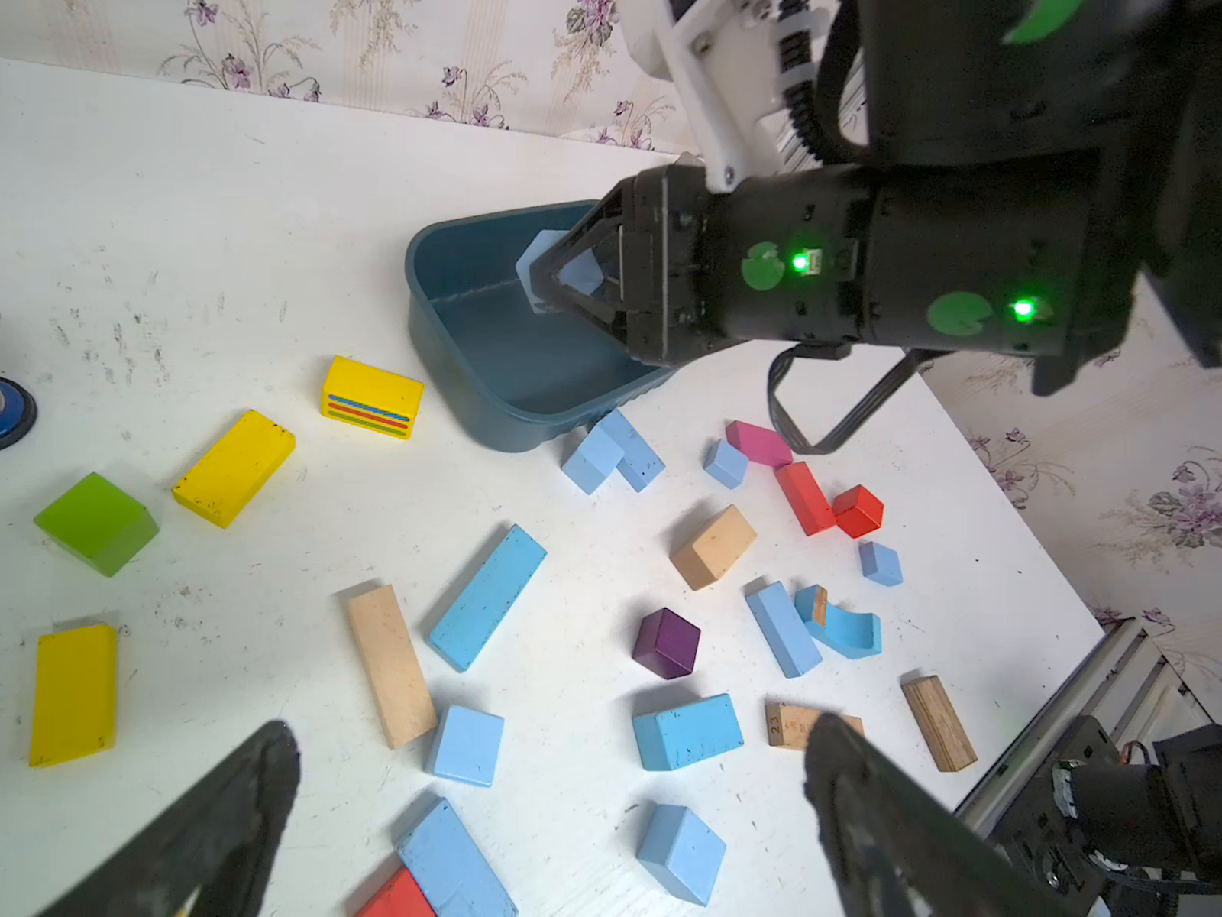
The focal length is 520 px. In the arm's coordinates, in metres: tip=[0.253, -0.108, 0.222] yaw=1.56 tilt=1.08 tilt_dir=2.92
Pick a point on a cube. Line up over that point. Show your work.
Cube: at (466, 748)
Where the gripper would land: (408, 782)
Gap right in the picture: about 0.023 m
Gap up in the picture: about 0.013 m
Picture right, in the arm's axes = (cos(yaw), sin(yaw)) = (cos(1.56), sin(1.56)) = (0.011, 1.000)
Picture up, in the arm's axes = (-sin(yaw), cos(yaw)) = (-1.000, 0.011)
Move = gap right * picture right + gap up * picture up = 0.023 * (0.011, 1.000) + 0.013 * (-1.000, 0.011) = (-0.013, 0.023) m
New position = tip + move = (0.253, -0.108) + (-0.013, 0.023) = (0.240, -0.085) m
Length of the move = sqrt((-0.013)^2 + 0.023^2) = 0.026 m
Lined up before the move (within 0.02 m)? 0.026 >= 0.02, so no
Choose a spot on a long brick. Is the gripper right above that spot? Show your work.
Long brick: at (487, 596)
Where the gripper would land: (408, 782)
Gap right in the picture: about 0.031 m
Gap up in the picture: about 0.089 m
Picture right, in the arm's axes = (cos(yaw), sin(yaw)) = (cos(1.56), sin(1.56)) = (0.011, 1.000)
Picture up, in the arm's axes = (-sin(yaw), cos(yaw)) = (-1.000, 0.011)
Move = gap right * picture right + gap up * picture up = 0.031 * (0.011, 1.000) + 0.089 * (-1.000, 0.011) = (-0.089, 0.032) m
New position = tip + move = (0.253, -0.108) + (-0.089, 0.032) = (0.164, -0.076) m
Length of the move = sqrt((-0.089)^2 + 0.032^2) = 0.095 m
Lined up (within 0.02 m)? 0.095 >= 0.02, so no
